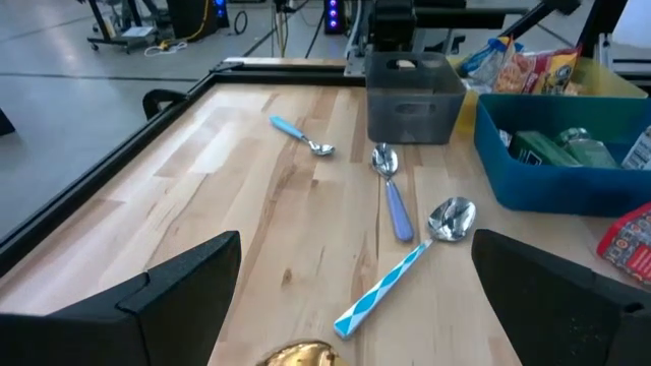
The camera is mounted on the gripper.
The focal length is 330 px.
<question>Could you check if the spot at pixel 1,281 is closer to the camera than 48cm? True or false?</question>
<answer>true</answer>
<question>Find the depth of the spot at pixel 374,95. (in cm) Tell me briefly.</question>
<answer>Approximately 45.3cm.</answer>
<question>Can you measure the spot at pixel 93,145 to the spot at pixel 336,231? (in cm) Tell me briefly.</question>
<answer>I get 247.0cm.</answer>
